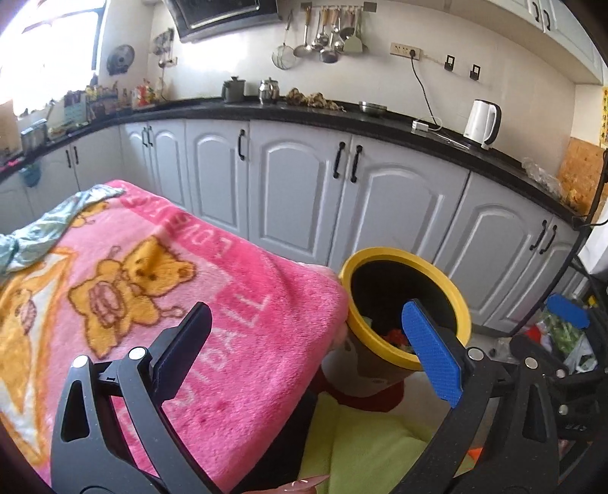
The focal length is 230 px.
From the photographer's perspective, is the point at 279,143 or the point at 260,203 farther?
the point at 260,203

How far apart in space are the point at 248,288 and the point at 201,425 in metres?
0.19

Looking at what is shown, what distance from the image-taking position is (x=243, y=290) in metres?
0.30

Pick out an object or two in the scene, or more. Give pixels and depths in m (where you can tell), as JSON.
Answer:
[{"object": "light green crumpled cloth", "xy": [42, 228]}, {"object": "pink blanket", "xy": [152, 289], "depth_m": 0.274}]

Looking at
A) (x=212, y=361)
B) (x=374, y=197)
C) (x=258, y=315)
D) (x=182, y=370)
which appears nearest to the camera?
(x=182, y=370)

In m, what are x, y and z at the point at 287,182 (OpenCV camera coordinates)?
(-0.061, -0.222, 0.866)

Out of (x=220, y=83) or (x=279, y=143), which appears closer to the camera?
(x=279, y=143)

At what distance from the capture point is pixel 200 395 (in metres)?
0.18

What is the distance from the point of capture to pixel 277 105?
33.78 inches

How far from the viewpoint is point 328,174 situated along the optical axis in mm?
781

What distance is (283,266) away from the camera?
342mm

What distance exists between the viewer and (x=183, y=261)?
32.9cm

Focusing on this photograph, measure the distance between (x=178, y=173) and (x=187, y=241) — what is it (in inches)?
37.67

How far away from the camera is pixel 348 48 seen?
0.86 meters

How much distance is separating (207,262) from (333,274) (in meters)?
0.19

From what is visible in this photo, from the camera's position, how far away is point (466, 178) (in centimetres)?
57.6

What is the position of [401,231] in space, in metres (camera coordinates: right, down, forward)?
(0.340, -0.037, 0.769)

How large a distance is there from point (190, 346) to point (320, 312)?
0.22 metres
